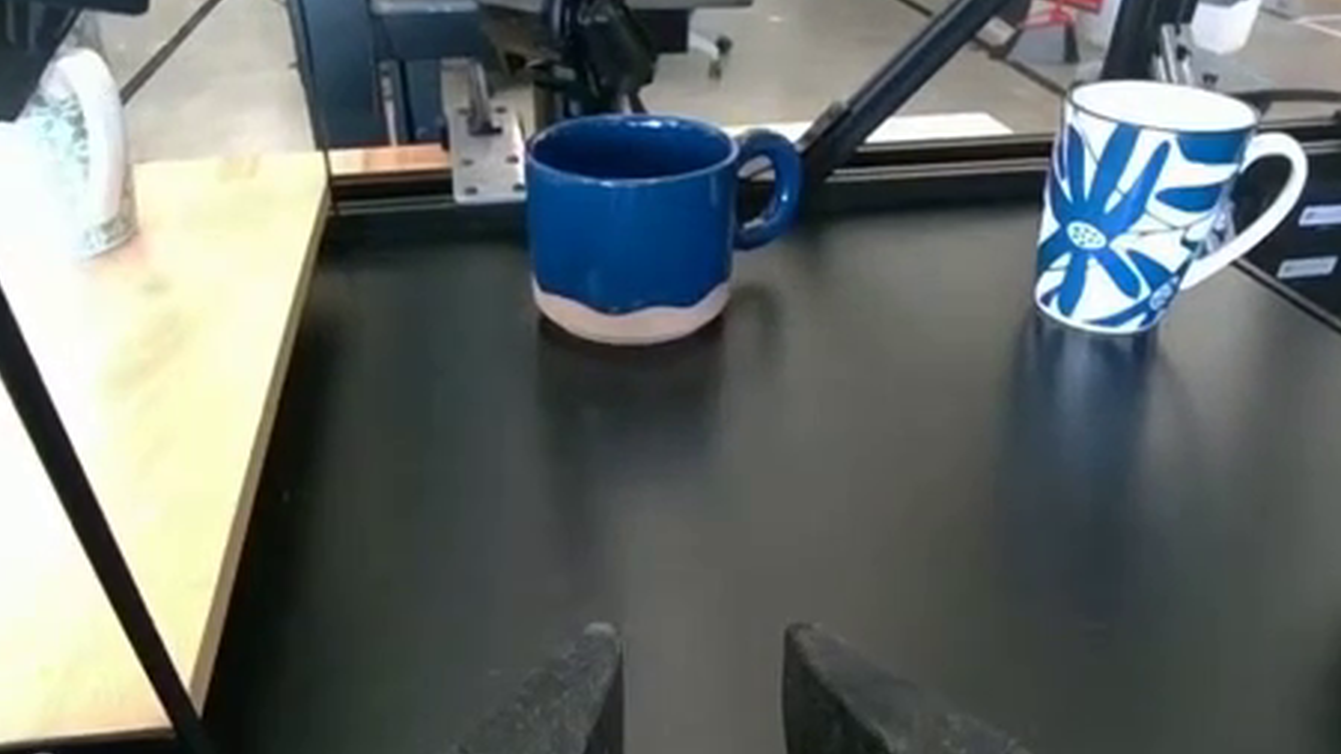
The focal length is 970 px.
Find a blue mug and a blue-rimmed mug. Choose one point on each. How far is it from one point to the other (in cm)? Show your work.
Blue mug: pixel (639, 230), depth ≈ 44.6 cm
Blue-rimmed mug: pixel (1160, 141), depth ≈ 42.5 cm
Offset across the image ≈ 23.4 cm
Depth offset = 44.6 - 42.5 = 2.1 cm
Straight-line distance = √(offset across the image² + depth offset²) = √(23.4² + 2.1²) = 23.5 cm
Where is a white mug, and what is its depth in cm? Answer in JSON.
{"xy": [43, 168], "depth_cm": 44.0}
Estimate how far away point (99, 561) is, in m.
0.207
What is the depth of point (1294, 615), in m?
0.333
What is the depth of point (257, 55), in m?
4.000
